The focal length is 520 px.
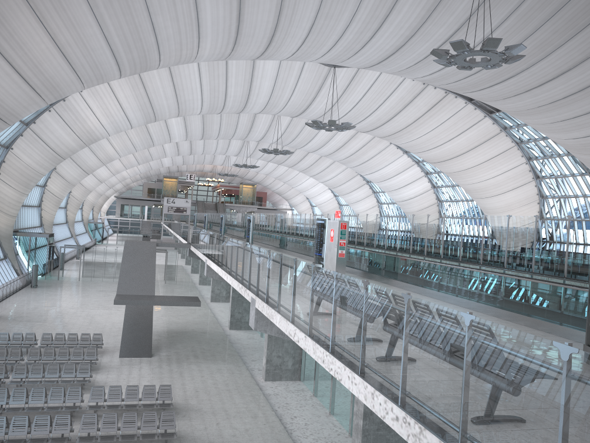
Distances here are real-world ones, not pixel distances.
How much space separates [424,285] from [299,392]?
933cm

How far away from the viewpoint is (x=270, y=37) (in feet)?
91.5

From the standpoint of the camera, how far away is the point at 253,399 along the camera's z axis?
1930 centimetres

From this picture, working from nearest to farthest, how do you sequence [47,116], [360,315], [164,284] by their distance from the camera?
[360,315]
[47,116]
[164,284]

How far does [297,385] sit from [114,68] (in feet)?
59.3

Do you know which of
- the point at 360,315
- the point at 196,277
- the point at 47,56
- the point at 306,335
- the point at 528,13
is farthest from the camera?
the point at 196,277

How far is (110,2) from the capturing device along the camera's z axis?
2225 cm

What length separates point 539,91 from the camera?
3271cm

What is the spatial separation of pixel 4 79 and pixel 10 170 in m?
18.9

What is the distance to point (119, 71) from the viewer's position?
2736 centimetres

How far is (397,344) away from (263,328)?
683 cm

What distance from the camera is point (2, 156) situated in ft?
126

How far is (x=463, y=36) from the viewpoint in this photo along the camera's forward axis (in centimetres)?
2850

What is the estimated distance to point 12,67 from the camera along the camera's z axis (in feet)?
75.3

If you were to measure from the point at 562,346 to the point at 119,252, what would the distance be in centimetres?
4858

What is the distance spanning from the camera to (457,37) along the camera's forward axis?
28.6m

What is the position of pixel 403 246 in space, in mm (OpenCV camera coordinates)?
(3786, 870, 18151)

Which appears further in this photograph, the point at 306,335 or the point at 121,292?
the point at 121,292

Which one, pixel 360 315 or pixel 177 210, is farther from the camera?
pixel 177 210

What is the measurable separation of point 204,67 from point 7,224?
20341 millimetres

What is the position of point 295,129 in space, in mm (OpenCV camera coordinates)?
(72, -11169, 63272)

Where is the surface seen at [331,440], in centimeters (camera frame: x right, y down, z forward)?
(116, 686, 1630)

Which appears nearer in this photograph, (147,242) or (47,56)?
(47,56)
